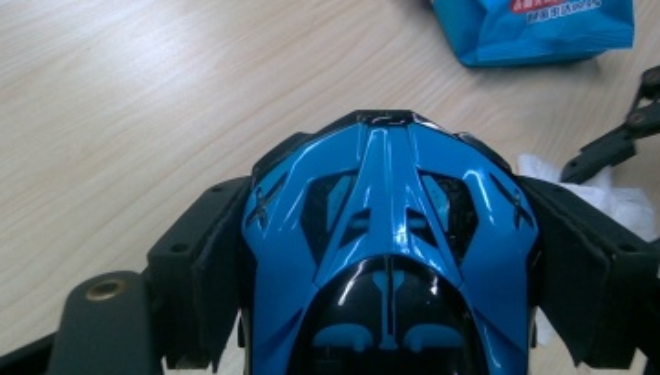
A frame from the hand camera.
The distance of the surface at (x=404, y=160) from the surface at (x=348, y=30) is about 24.8 cm.
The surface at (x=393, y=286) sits 7.3 cm from the camera.
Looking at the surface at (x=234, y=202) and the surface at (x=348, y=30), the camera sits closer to the surface at (x=234, y=202).
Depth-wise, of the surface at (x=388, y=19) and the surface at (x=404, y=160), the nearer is the surface at (x=404, y=160).
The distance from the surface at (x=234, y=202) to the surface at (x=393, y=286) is 3.8 cm.
